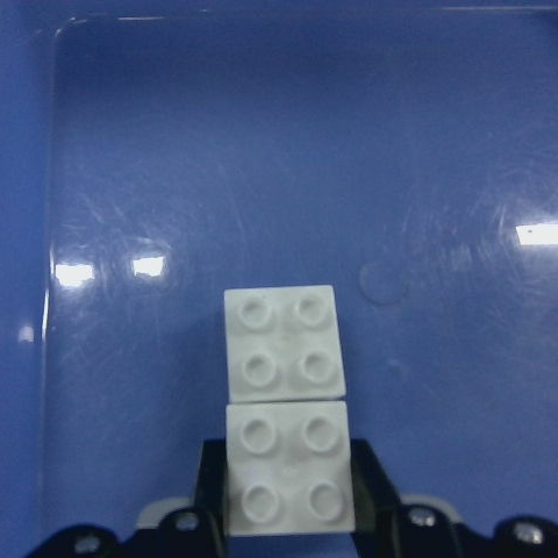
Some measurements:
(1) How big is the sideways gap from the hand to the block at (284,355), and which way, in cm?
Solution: left: 0.1cm
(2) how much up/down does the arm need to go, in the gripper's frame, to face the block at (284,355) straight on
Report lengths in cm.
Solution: up: 3.7cm
